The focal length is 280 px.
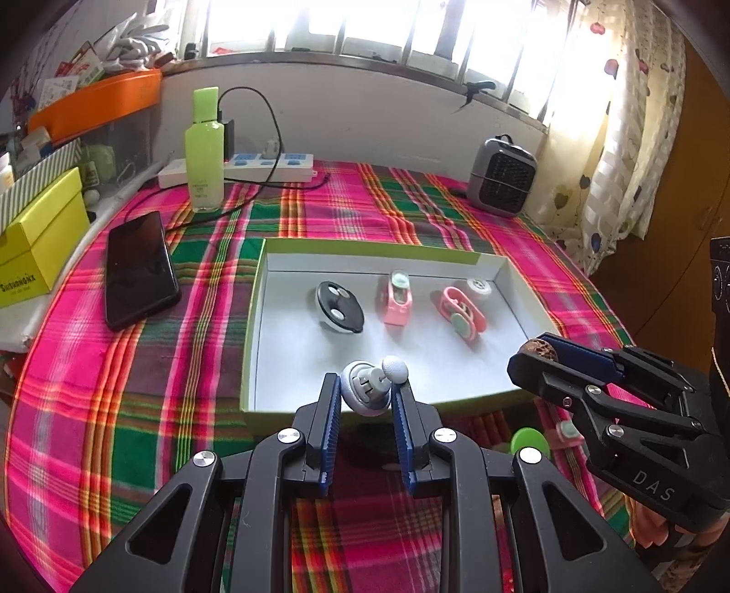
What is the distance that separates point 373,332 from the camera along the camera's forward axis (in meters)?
0.21

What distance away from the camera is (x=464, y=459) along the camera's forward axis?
0.219 feet

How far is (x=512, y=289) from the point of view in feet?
0.86

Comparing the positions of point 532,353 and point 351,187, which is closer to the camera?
point 532,353

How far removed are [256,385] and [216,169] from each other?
0.843 feet

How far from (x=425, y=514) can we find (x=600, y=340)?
0.31 meters

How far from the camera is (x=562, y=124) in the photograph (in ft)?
1.58

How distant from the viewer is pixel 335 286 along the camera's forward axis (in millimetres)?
213

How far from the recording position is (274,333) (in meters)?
0.19

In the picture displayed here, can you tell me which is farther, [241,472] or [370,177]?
[370,177]

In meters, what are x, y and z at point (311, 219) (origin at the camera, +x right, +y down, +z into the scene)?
(-0.061, -0.105, 0.308)

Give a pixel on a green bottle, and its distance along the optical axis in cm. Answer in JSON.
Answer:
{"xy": [204, 151], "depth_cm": 24.0}

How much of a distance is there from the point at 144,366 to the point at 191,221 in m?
0.20

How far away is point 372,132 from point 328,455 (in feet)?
2.02

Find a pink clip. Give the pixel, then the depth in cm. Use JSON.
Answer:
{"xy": [396, 299], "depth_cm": 21.7}

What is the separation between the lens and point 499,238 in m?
0.38

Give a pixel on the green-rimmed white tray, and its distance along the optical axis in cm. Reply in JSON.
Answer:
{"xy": [365, 248], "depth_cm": 23.5}

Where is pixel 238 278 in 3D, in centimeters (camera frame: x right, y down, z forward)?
(-10.9, -2.7, 22.4)

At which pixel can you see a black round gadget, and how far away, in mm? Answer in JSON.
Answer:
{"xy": [340, 308], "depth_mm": 197}

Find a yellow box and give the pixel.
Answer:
(37, 242)

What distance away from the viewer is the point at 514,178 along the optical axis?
393mm

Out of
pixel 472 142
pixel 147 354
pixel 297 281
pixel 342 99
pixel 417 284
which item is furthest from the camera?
pixel 472 142

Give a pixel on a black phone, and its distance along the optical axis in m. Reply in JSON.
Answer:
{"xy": [137, 269], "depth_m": 0.195}
